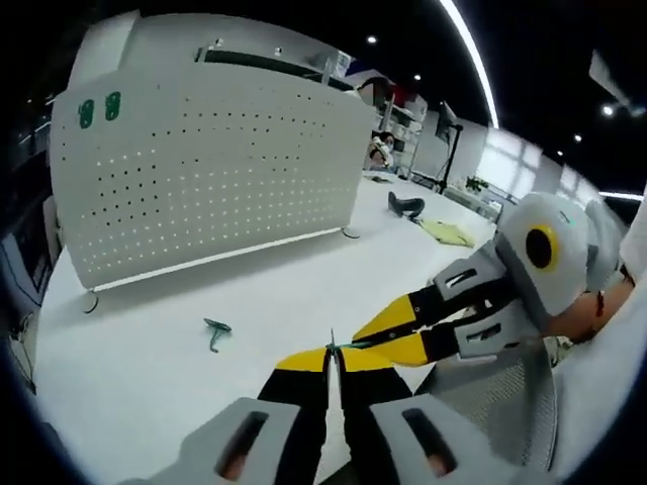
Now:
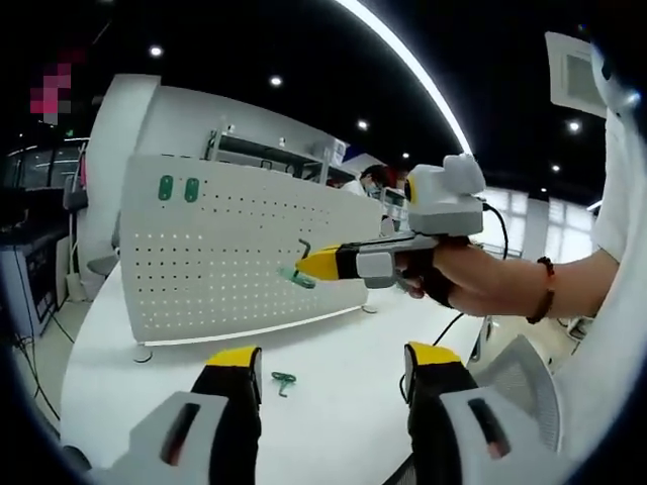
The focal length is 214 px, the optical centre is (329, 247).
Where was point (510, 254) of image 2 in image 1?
[512, 201]
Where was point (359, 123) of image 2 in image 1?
[368, 38]
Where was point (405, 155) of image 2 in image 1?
[417, 77]
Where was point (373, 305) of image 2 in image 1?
[356, 229]
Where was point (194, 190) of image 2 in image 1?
[118, 107]
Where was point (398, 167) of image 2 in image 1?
[409, 89]
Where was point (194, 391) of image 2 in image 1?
on the gripper
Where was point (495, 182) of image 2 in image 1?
[510, 126]
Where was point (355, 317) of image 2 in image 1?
[332, 242]
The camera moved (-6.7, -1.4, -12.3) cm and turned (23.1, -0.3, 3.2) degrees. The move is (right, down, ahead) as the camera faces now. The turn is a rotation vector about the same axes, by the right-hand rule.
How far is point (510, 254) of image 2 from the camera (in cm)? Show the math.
Same point in image 1: (512, 201)
Lens distortion: too large to triangulate
Depth by eye ≈ 369.1 cm
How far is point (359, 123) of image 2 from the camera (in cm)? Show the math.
Same point in image 1: (368, 38)
Lens distortion: too large to triangulate
Depth by eye ≈ 338.4 cm
